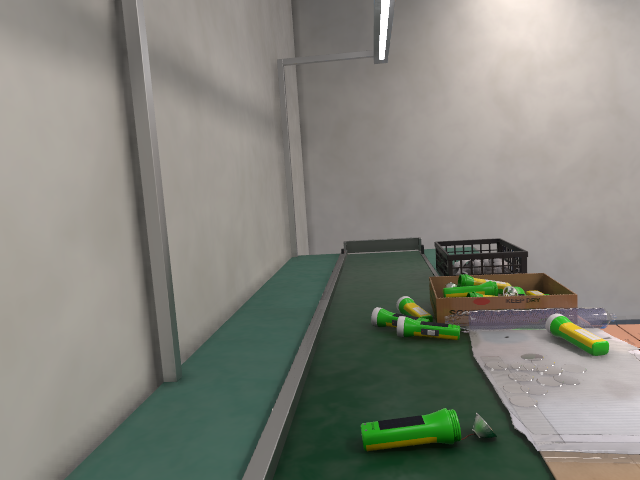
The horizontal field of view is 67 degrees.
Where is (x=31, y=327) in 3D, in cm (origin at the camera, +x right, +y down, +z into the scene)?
(-39.6, 12.0, 66.6)

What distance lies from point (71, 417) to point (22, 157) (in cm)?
39.3

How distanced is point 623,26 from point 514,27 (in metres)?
0.653

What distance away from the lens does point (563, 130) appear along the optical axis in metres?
3.123

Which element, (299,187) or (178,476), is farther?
(299,187)

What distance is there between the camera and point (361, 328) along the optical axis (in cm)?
129.1

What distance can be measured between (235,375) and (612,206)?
9.897ft

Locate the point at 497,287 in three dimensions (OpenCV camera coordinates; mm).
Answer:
(476, 127, 1300)

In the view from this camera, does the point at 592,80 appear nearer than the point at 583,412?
No

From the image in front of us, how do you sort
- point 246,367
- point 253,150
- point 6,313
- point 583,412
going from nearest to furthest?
1. point 6,313
2. point 583,412
3. point 246,367
4. point 253,150

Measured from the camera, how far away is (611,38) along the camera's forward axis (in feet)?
9.924

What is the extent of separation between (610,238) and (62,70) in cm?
334.9

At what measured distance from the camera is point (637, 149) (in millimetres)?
3090

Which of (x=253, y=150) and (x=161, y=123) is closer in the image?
(x=161, y=123)

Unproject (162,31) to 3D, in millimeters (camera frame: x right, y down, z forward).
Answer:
(-373, -494, 1148)

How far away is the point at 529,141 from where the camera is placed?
3154 mm

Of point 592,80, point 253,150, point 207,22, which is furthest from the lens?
point 592,80

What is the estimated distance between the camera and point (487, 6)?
10.101 ft

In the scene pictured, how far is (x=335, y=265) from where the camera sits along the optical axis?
7.022 ft

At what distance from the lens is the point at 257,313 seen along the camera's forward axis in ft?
4.940

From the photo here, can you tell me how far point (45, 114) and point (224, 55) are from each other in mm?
1022

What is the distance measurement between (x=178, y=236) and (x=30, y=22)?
57.3 centimetres

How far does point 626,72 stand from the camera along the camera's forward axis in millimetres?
3040
